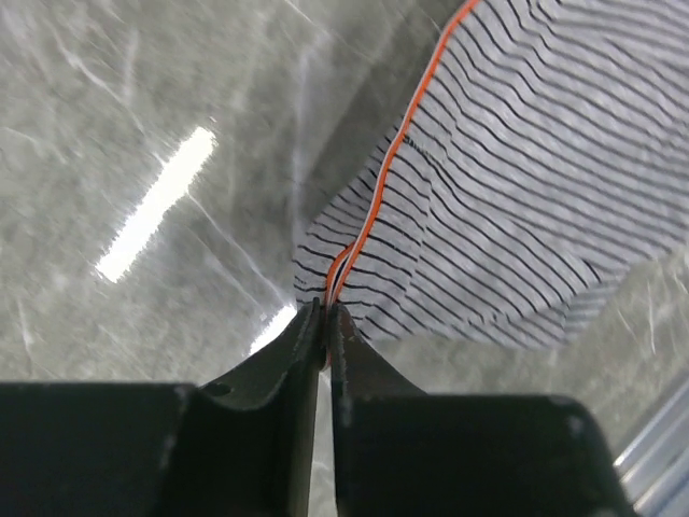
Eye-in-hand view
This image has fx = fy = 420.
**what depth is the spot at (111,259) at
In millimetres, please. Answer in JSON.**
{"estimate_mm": 188}

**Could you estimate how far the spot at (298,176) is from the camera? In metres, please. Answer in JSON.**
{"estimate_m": 0.195}

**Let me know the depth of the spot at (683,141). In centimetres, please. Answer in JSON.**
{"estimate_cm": 19.6}

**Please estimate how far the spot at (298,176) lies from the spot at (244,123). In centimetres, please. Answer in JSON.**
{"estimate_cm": 3.3}

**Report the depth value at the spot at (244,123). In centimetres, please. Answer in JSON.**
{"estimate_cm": 18.4}

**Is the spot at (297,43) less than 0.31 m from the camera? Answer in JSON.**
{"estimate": true}

